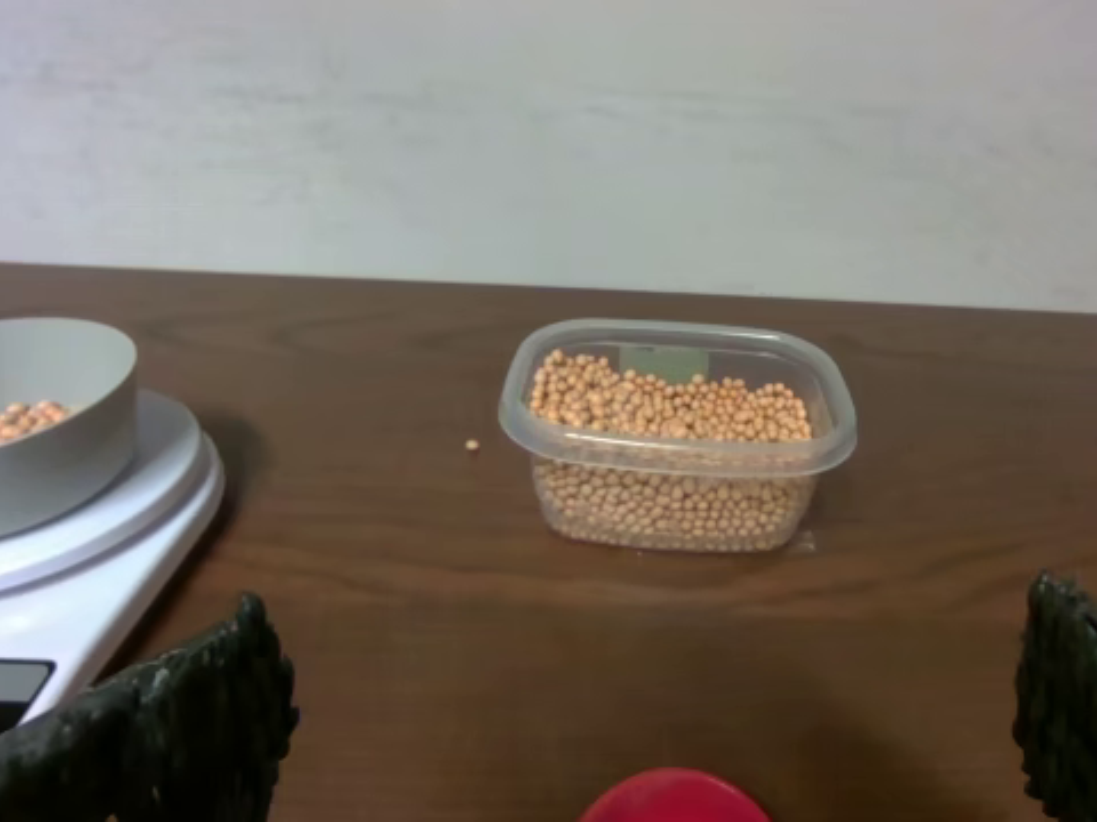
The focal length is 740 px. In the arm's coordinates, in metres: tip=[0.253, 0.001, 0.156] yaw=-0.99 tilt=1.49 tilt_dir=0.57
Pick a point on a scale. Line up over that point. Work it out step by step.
Scale: pixel (33, 597)
Going straight down, the gripper lands: below the image
Error right in the image ≈ -0.225 m
Error up in the image ≈ 0.142 m
Image right, in the arm's axes = (cos(yaw), sin(yaw)) = (cos(-0.99), sin(-0.99)) = (0.549, -0.836)
Image up, in the arm's axes = (-sin(yaw), cos(yaw)) = (0.836, 0.549)
Move = error right × image right + error up × image up = -0.225 × (0.549, -0.836) + 0.142 × (0.836, 0.549) = (-0.005, 0.266) m
New position = tip + move = (0.253, 0.001) + (-0.005, 0.266) = (0.248, 0.267) m
Distance to move = √((-0.005)² + 0.266²) = 0.266 m
Lined up to begin with (within 0.02 m)? 0.266 ≥ 0.02, so no
